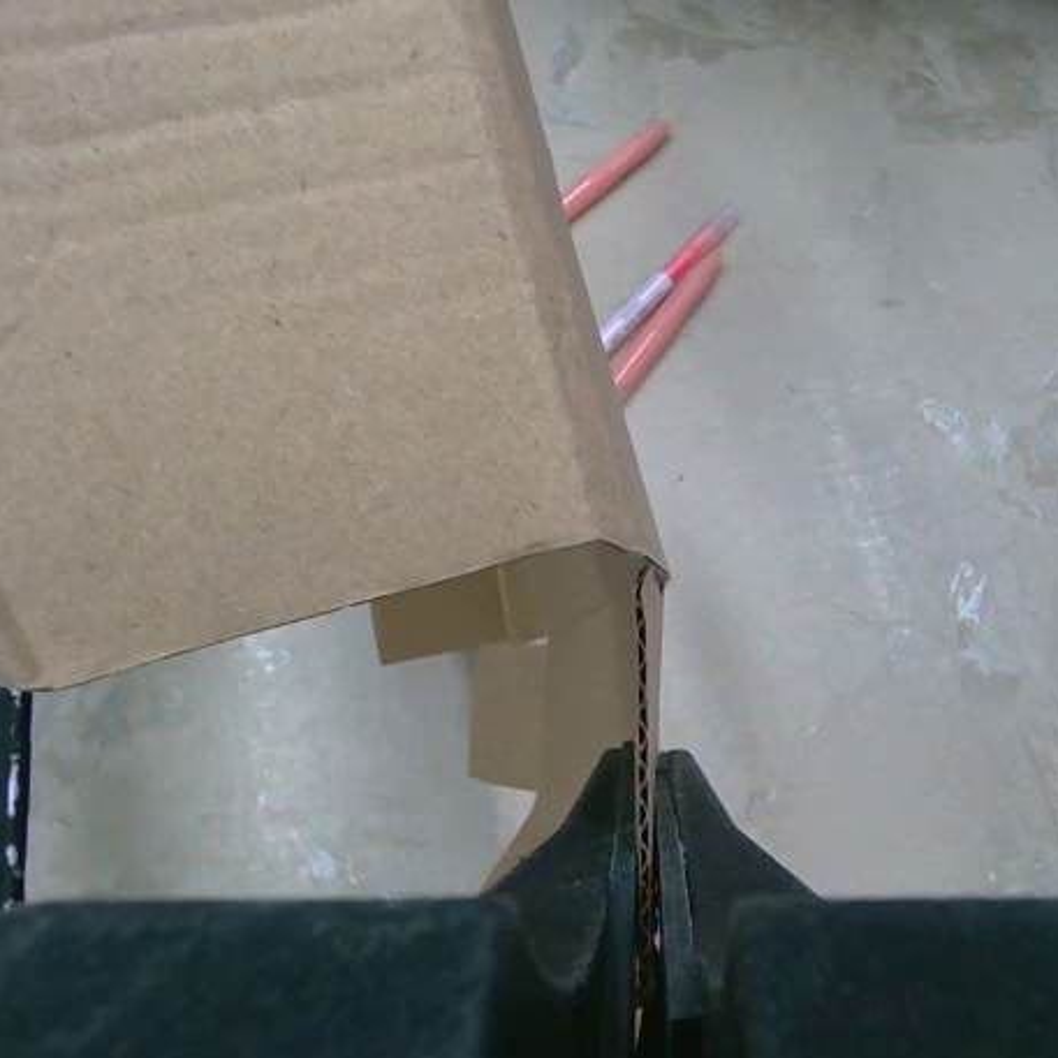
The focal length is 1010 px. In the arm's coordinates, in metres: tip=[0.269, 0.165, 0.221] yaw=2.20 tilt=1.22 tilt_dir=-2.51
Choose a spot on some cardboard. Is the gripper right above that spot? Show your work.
Cardboard: pixel (193, 218)
Where the gripper would land: (665, 971)
Gap right in the picture ≈ -0.035 m
Gap up in the picture ≈ 0.029 m
Picture right, in the arm's axes = (cos(yaw), sin(yaw)) = (cos(2.20), sin(2.20)) = (-0.589, 0.808)
Picture up, in the arm's axes = (-sin(yaw), cos(yaw)) = (-0.808, -0.589)
Move = gap right × picture right + gap up × picture up = -0.035 × (-0.589, 0.808) + 0.029 × (-0.808, -0.589) = (-0.003, -0.045) m
New position = tip + move = (0.269, 0.165) + (-0.003, -0.045) = (0.266, 0.120) m
Distance to move = √((-0.003)² + (-0.045)²) = 0.045 m
Lined up (within 0.02 m)? 0.045 ≥ 0.02, so no
